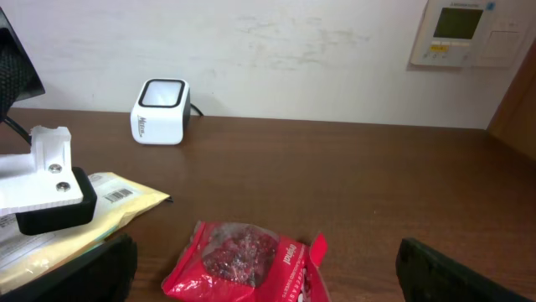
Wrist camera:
Straight-line range from the fingertips to the red bag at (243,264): 16.8 centimetres.
